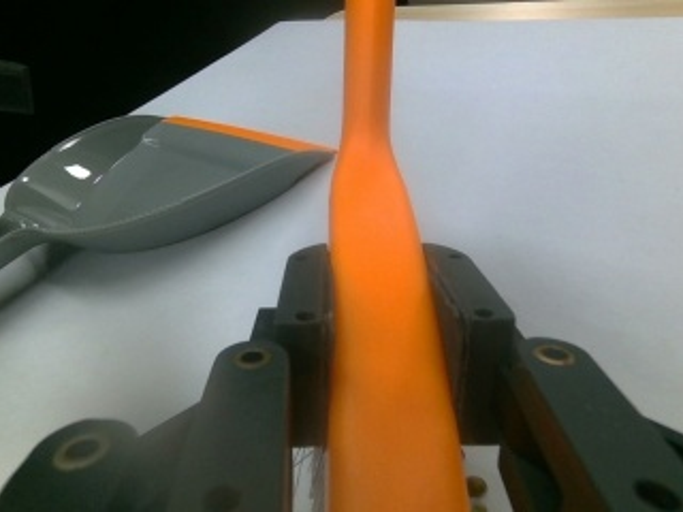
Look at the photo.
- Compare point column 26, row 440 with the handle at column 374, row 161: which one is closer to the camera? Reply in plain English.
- It's the handle at column 374, row 161.
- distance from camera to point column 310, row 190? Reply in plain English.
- 25.2 centimeters.
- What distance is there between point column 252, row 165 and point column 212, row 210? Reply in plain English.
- Around 5.8 centimeters.
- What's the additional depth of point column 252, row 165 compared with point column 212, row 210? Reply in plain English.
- The gap is 4.7 centimeters.
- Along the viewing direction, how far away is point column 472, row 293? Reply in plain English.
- Close to 8.2 centimeters.
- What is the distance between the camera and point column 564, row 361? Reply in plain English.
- Close to 6.8 centimeters.
